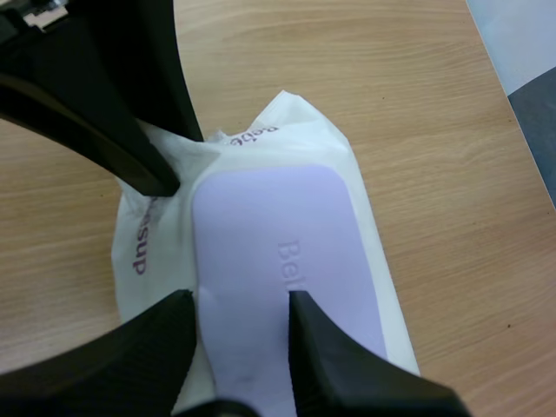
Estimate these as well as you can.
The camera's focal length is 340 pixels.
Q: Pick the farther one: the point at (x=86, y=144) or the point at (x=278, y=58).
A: The more distant is the point at (x=278, y=58).
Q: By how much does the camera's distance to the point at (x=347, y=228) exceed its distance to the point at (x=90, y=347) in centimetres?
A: Roughly 5 centimeters.
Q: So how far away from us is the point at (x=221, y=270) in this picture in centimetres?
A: About 11 centimeters.
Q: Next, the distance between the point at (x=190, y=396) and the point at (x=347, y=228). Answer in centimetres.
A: They're about 8 centimeters apart.
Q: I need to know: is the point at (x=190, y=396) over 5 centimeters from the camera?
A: Yes.
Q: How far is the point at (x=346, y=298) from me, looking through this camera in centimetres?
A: The point at (x=346, y=298) sits about 11 centimeters away.
